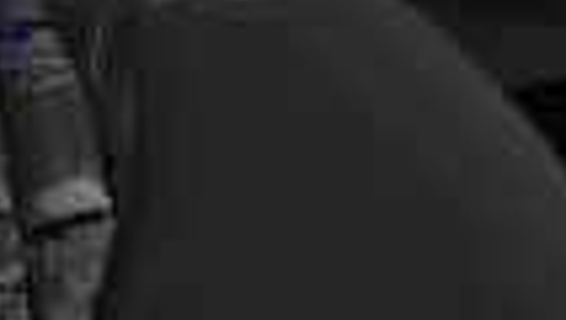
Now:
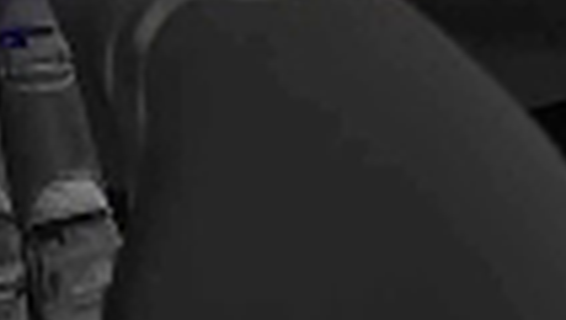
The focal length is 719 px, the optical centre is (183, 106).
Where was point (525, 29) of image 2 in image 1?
out of view
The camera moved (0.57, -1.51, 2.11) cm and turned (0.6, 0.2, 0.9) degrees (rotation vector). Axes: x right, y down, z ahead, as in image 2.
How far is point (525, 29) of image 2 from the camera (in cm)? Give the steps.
Match in image 1: out of view, so can't triangulate
Estimated depth ~ 37.7 cm
